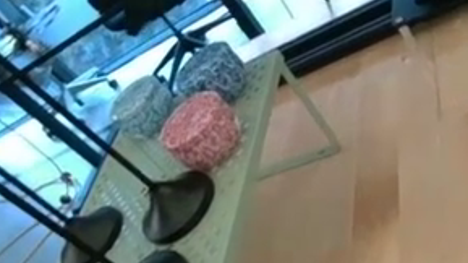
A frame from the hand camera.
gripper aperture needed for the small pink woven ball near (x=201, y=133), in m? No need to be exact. 0.06 metres
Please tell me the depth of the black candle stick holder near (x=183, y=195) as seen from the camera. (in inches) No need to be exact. 16 inches
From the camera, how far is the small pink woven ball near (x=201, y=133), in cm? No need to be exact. 41 centimetres
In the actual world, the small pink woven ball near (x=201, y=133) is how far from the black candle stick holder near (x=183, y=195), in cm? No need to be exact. 5 centimetres
